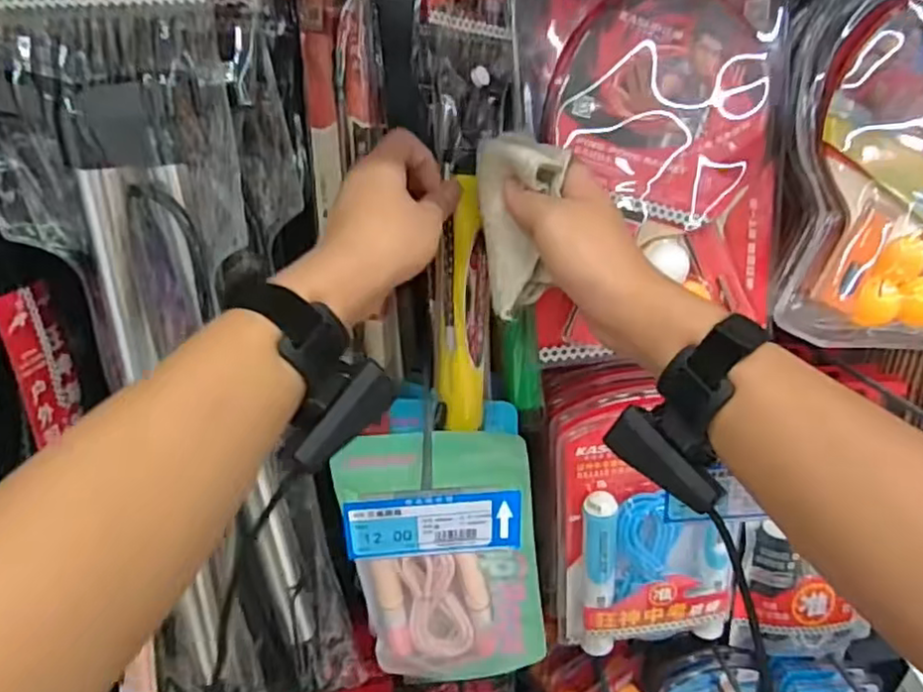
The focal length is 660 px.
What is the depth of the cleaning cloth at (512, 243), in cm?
40.9
